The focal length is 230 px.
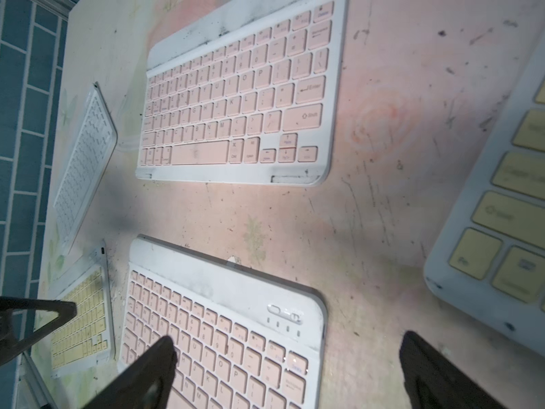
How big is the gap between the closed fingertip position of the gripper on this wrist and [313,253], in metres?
0.064

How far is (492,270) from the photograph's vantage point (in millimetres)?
97

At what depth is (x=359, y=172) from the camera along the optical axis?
136mm

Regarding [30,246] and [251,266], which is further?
[30,246]

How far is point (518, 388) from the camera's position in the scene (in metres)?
0.089

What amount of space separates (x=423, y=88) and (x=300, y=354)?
0.163 meters

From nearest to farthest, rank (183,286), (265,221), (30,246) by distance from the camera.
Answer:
(265,221), (183,286), (30,246)

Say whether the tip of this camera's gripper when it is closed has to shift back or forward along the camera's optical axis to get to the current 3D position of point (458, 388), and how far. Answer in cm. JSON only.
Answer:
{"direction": "back", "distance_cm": 3.2}

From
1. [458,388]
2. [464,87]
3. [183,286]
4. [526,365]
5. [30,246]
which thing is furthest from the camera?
[30,246]

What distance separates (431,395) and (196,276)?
0.185 metres

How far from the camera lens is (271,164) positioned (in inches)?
6.84

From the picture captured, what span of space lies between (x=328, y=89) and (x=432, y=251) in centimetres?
10.8

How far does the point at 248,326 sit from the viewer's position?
17.4 centimetres

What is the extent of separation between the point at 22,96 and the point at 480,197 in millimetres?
778

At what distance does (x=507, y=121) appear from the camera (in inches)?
3.93

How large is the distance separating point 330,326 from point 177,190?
0.626 feet

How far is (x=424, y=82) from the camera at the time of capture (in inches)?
4.74

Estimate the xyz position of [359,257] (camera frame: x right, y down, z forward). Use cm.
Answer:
(5.1, 2.9, 13.2)

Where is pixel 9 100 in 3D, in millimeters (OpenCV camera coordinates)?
(-540, -198, 503)

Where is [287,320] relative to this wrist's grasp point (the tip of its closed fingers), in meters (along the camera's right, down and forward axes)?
(0.006, 0.020, 0.059)

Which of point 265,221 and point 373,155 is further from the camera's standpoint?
point 265,221

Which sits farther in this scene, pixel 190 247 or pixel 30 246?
pixel 30 246

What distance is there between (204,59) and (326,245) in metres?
0.204

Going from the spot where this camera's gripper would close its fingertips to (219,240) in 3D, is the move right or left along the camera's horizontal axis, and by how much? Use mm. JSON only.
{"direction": "left", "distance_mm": 51}

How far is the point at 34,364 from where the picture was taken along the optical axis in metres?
0.494

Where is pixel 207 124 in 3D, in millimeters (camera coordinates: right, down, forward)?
(-60, -69, 219)

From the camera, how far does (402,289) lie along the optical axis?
11.7cm
